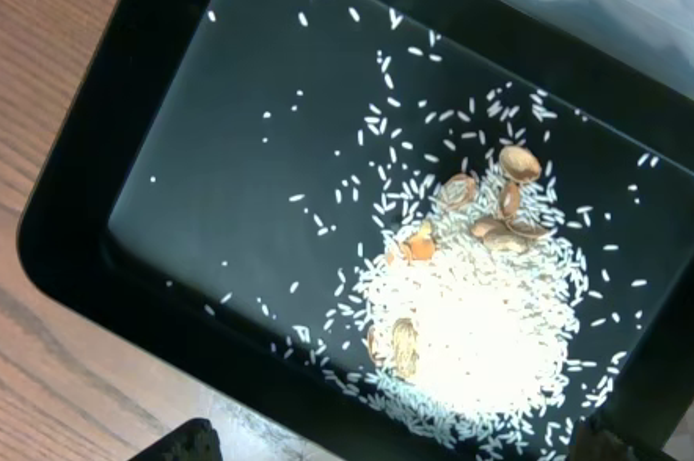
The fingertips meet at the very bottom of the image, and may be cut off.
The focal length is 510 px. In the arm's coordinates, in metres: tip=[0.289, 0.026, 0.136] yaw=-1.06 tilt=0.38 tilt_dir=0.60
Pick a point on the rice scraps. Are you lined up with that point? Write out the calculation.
Rice scraps: pixel (474, 334)
Where the gripper would land: (400, 313)
Gap right in the image ~ 0.034 m
Gap up in the image ~ -0.009 m
Image right, in the arm's axes = (cos(yaw), sin(yaw)) = (cos(-1.06), sin(-1.06)) = (0.489, -0.872)
Image up, in the arm's axes = (-sin(yaw), cos(yaw)) = (0.872, 0.489)
Move = gap right * image right + gap up * image up = 0.034 * (0.489, -0.872) + (-0.009) * (0.872, 0.489) = (0.009, -0.034) m
Target = tip + move = (0.289, 0.026) + (0.009, -0.034) = (0.298, -0.008) m
Distance to move = sqrt(0.009**2 + (-0.034)**2) = 0.035 m
Lined up (within 0.02 m)? 0.035 >= 0.02, so no
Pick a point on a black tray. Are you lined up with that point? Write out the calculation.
Black tray: pixel (168, 168)
Where the gripper would land: (400, 313)
Gap right in the image ~ -0.112 m
Gap up in the image ~ 0.066 m
Image right, in the arm's axes = (cos(yaw), sin(yaw)) = (cos(-1.06), sin(-1.06)) = (0.489, -0.872)
Image up, in the arm's axes = (-sin(yaw), cos(yaw)) = (0.872, 0.489)
Move = gap right * image right + gap up * image up = -0.112 * (0.489, -0.872) + 0.066 * (0.872, 0.489) = (0.003, 0.130) m
Target = tip + move = (0.289, 0.026) + (0.003, 0.130) = (0.292, 0.156) m
Distance to move = sqrt(0.003**2 + 0.130**2) = 0.130 m
Lined up (within 0.02 m)? 0.130 >= 0.02, so no
